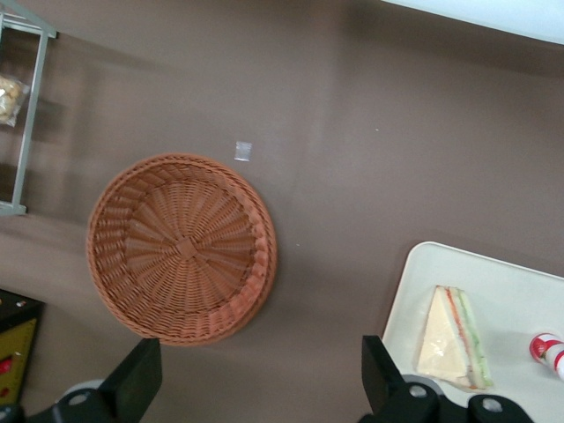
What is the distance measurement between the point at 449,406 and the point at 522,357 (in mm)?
576

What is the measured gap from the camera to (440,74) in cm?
52.9

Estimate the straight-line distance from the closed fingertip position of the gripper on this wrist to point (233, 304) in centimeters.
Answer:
39.4

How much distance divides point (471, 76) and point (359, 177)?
0.231 meters

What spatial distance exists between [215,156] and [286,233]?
17.1cm

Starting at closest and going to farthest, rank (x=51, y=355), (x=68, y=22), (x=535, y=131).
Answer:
(x=535, y=131)
(x=68, y=22)
(x=51, y=355)

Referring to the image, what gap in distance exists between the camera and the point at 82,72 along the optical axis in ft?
1.853

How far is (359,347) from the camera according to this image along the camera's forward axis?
561 millimetres

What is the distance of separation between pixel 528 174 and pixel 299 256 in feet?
1.249

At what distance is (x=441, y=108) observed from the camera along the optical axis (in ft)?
1.744

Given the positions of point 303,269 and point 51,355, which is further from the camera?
point 51,355

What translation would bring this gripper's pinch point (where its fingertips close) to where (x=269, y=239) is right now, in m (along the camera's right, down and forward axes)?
(-0.011, -0.019, 0.338)

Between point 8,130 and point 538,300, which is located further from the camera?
point 8,130

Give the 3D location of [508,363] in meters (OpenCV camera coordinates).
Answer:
(0.358, 0.235, 0.544)

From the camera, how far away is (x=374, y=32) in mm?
531

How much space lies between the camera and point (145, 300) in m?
0.562

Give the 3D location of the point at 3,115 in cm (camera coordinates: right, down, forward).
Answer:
(-40.2, -14.5, 48.6)

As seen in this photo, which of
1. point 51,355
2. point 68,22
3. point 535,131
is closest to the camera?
point 535,131

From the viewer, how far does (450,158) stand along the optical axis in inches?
21.06

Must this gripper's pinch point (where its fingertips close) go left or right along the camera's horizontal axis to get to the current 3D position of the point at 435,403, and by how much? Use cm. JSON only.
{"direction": "right", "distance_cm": 5.5}

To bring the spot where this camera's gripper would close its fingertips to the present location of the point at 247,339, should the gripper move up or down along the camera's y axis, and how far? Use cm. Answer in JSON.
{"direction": "down", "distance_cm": 15.4}

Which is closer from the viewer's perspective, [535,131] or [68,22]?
[535,131]

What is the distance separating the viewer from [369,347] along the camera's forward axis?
0.136 metres

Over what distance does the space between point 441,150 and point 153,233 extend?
1.583 feet

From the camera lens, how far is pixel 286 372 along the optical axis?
0.571 meters

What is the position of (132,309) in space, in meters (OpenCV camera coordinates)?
(-0.242, 0.148, 0.541)

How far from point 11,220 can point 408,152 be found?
2.233 feet
